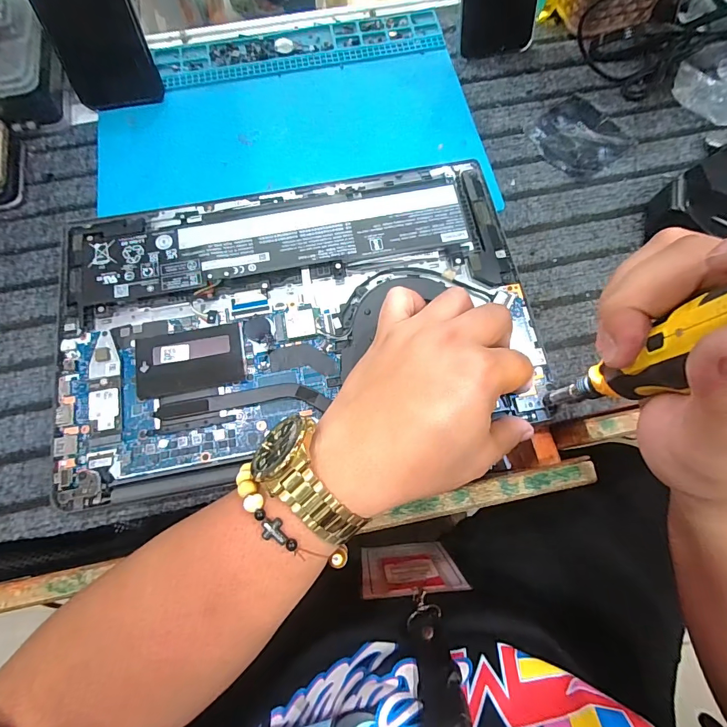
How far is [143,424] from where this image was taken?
28.4cm

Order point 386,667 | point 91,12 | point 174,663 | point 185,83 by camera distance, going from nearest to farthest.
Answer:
point 174,663 → point 386,667 → point 91,12 → point 185,83

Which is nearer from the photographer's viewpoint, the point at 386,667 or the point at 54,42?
the point at 386,667

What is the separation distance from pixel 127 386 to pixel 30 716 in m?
0.183

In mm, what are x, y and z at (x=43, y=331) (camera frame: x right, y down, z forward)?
(-256, -25, 318)

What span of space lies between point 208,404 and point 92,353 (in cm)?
10.0

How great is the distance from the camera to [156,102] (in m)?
0.382

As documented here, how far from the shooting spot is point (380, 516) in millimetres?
281

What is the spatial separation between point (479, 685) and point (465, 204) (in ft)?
1.179

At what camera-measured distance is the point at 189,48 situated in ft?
1.323

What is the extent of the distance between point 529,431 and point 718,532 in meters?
0.104

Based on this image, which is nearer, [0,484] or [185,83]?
[0,484]

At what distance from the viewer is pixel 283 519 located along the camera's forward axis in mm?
203

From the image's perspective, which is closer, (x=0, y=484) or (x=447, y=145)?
(x=0, y=484)

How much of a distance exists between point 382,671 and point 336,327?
0.245 metres

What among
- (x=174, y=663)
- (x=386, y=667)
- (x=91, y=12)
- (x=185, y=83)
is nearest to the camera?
(x=174, y=663)

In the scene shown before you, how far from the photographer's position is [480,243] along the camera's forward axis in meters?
0.323

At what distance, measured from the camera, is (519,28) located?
0.390 m

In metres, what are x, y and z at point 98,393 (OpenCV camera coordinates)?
(-0.191, 0.022, 0.286)

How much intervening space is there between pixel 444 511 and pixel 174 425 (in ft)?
0.663

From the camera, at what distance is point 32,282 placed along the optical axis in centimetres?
33.5

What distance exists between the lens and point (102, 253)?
1.038 ft

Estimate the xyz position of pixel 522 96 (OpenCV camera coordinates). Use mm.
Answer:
(156, -262, 389)
